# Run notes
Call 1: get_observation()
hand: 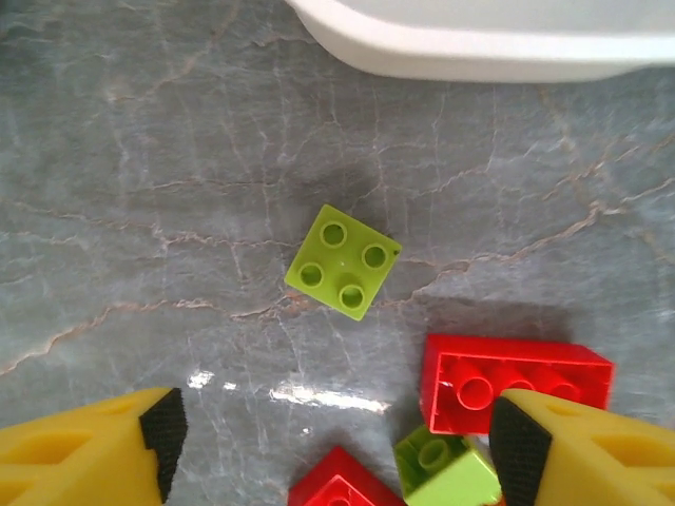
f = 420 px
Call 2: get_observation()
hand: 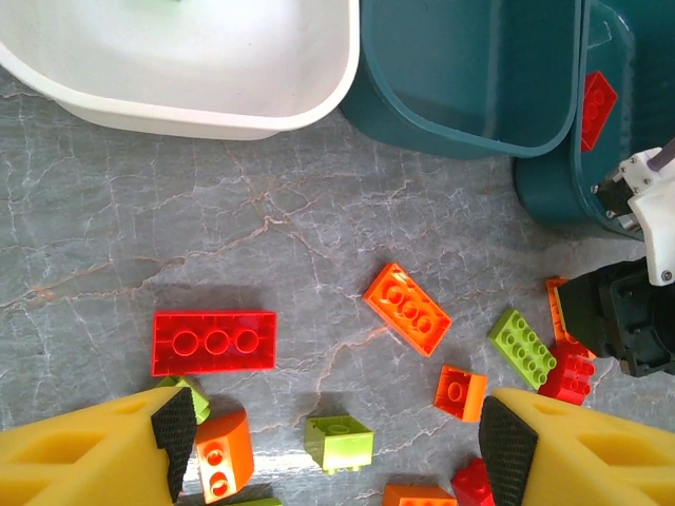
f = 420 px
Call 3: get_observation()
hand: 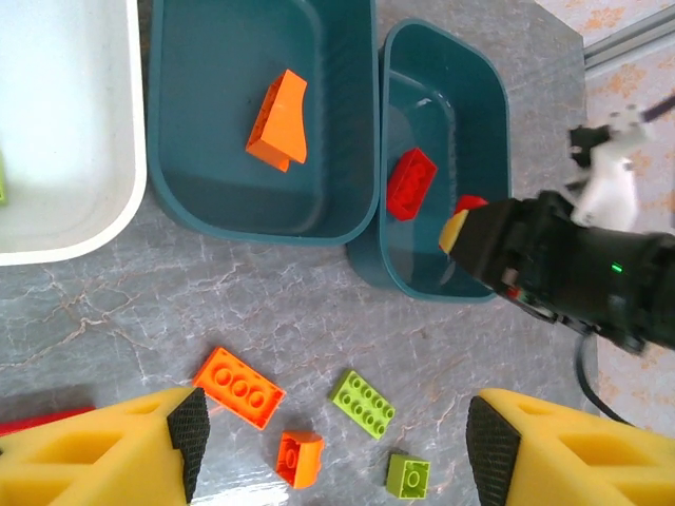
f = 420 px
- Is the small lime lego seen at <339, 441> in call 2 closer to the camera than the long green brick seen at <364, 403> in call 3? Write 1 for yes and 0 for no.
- 1
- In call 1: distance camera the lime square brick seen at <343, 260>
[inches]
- 5.7 inches
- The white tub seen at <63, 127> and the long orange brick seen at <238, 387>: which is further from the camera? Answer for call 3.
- the long orange brick
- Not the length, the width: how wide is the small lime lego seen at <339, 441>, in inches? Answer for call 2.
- 1.7 inches
